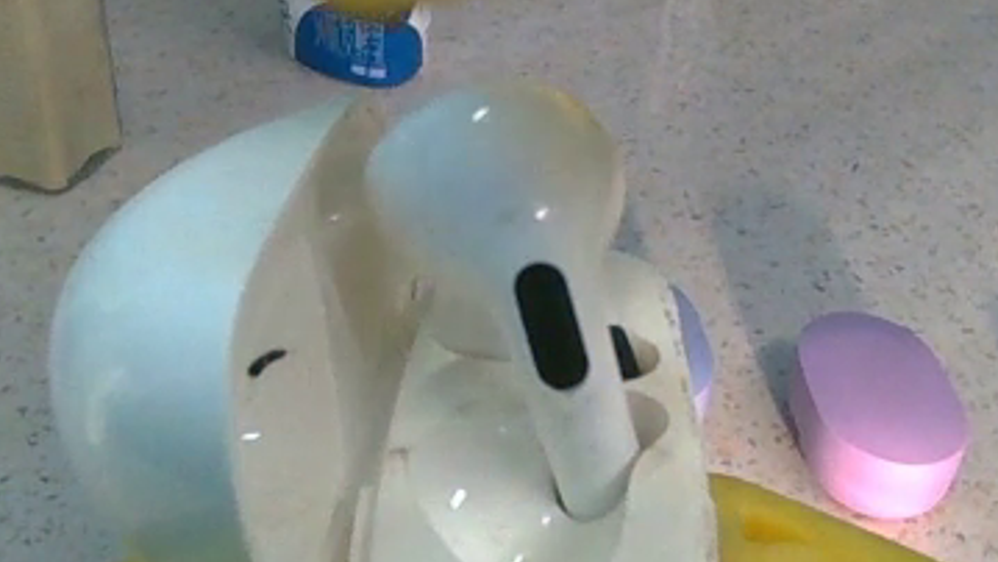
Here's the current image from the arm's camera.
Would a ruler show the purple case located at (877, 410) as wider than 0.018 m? Yes
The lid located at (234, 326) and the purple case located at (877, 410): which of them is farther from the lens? The purple case
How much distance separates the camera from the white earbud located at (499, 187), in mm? 61 mm
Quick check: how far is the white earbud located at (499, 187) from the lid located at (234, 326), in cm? 1.7 cm
